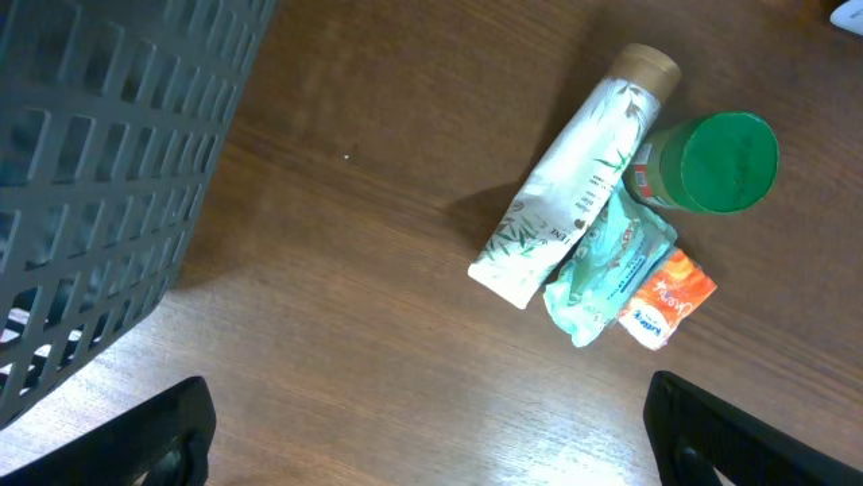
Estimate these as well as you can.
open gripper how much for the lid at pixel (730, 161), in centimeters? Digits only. 6.4
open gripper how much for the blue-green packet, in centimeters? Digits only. 5.7
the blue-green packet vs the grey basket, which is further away blue-green packet
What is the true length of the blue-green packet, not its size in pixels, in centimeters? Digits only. 11.9
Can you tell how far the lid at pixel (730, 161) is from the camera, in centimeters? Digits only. 28.0
